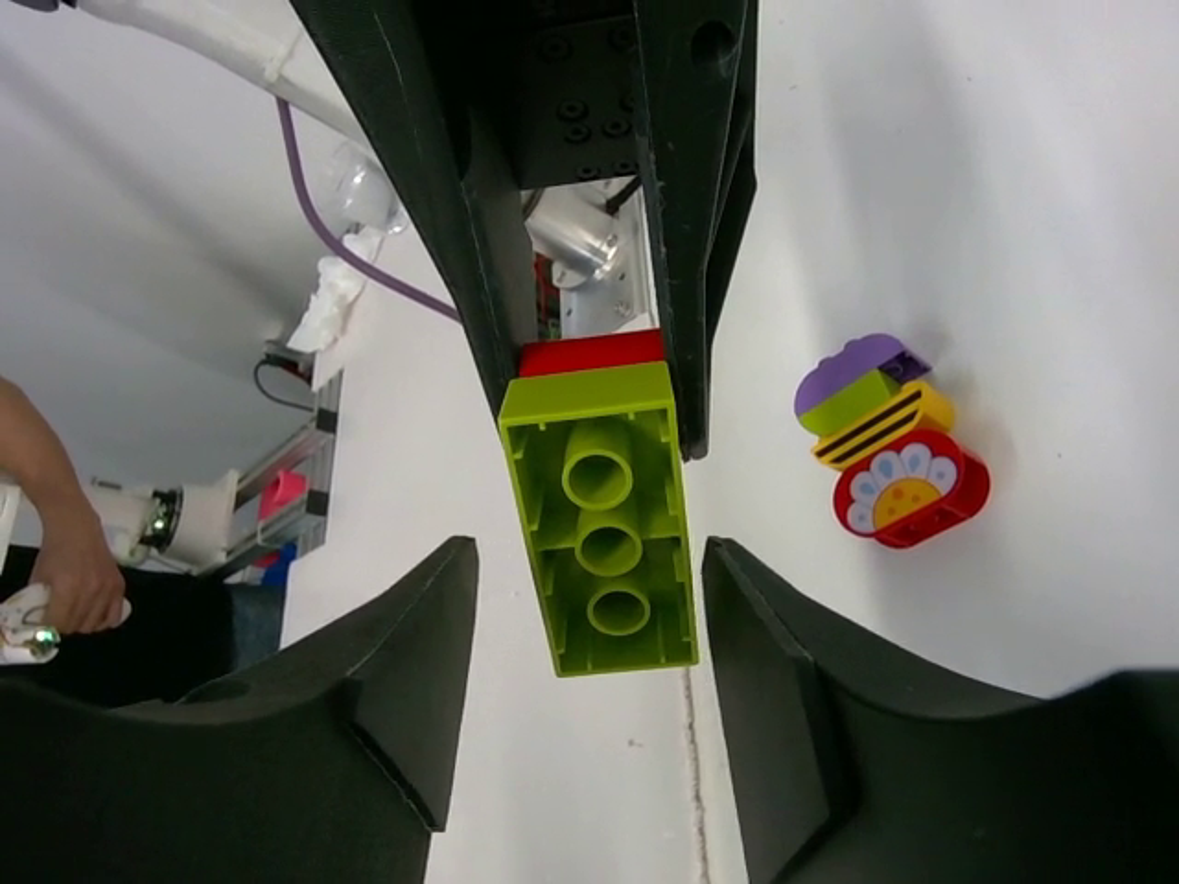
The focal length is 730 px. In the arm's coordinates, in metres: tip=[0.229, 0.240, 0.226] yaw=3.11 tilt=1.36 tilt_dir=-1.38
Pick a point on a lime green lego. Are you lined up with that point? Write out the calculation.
Lime green lego: at (592, 437)
Spot straight below the gripper: (589, 556)
Error right in the picture ≈ 0.020 m
Error up in the picture ≈ 0.015 m
Picture right, in the arm's axes = (cos(yaw), sin(yaw)) = (cos(3.11), sin(3.11)) = (-1.000, 0.032)
Picture up, in the arm's axes = (-sin(yaw), cos(yaw)) = (-0.032, -1.000)
Move = error right * picture right + error up * picture up = 0.020 * (-1.000, 0.032) + 0.015 * (-0.032, -1.000) = (-0.020, -0.014) m
New position = tip + move = (0.229, 0.240) + (-0.020, -0.014) = (0.209, 0.226) m
Distance to move = sqrt((-0.020)^2 + (-0.014)^2) = 0.024 m
Lined up (within 0.02 m)? 0.024 >= 0.02, so no
